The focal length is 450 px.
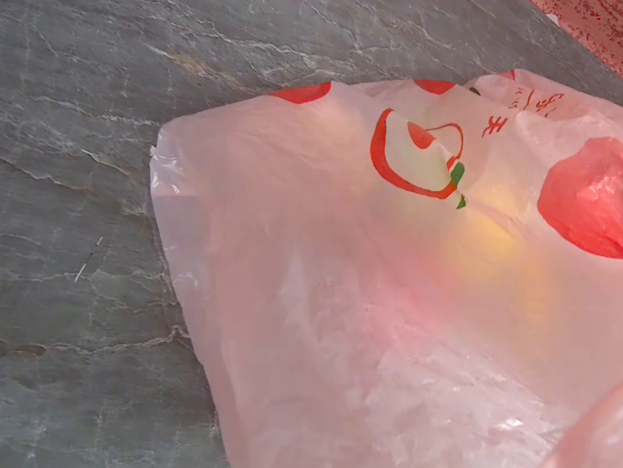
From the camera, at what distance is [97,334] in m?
0.261

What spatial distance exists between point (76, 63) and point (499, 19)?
38.4 cm

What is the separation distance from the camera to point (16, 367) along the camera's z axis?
0.248 m

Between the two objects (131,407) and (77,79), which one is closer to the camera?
(131,407)

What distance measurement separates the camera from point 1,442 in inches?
9.25

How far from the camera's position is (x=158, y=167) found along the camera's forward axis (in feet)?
0.977

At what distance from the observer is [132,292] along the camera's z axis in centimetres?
27.3

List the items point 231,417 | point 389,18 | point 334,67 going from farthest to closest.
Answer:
point 389,18
point 334,67
point 231,417

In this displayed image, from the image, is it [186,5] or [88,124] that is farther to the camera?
[186,5]

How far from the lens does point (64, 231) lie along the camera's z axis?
0.908 feet

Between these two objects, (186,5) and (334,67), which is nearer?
(186,5)

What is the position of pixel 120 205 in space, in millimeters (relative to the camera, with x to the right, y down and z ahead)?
(-99, -12, 289)

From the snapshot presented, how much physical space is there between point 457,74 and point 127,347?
0.337 meters

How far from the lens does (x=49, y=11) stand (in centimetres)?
32.2

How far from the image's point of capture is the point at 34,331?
0.837 feet

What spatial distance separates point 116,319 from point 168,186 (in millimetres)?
72

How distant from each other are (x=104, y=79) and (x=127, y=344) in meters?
0.147

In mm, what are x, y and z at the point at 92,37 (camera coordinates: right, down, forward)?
(-120, -104, 323)

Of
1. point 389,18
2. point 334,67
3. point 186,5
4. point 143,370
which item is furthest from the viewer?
point 389,18

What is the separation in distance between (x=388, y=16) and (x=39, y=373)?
351 mm

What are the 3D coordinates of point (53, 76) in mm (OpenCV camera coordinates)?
(-134, -78, 307)

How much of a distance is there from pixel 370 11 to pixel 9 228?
0.975 feet

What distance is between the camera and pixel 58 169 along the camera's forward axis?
288 mm
